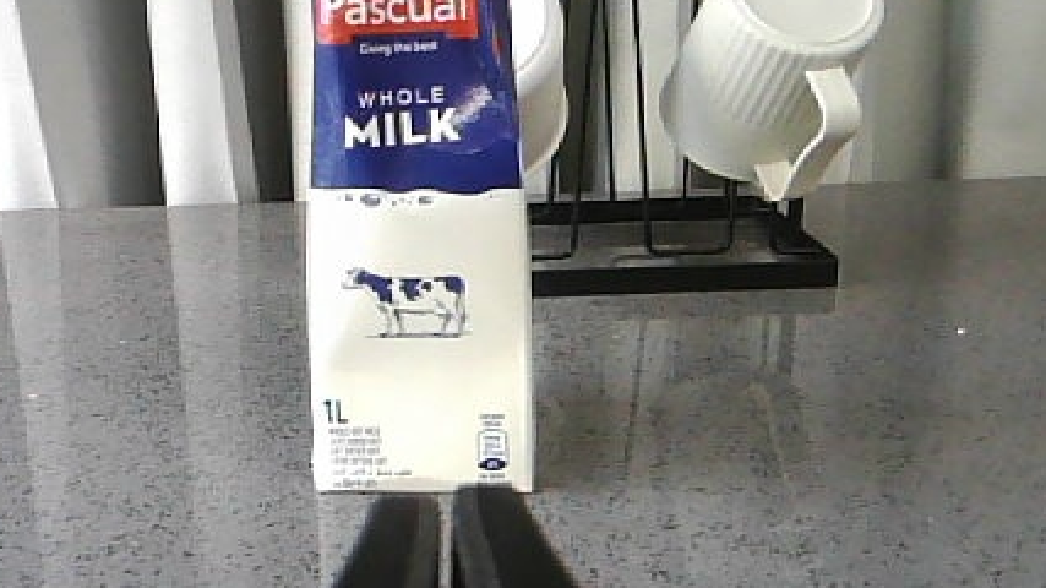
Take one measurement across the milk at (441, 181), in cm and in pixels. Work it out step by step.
True size ≈ 6.5 cm
Endpoints: (311, 185), (522, 179)
Size in pixels = √((522 - 311)² + (185 - 179)²) = 211 px
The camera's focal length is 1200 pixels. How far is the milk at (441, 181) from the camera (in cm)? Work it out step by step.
Distance = focal length · true size / size in pixels = 1200 · 6.5 / 211 = 37.0 cm
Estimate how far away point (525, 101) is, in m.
0.53
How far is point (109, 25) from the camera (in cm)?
76.0
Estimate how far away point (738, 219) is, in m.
0.70
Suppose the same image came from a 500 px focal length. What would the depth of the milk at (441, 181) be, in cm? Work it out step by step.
Distance = focal length · true size / size in pixels = 500 · 6.5 / 211 = 15.4 cm
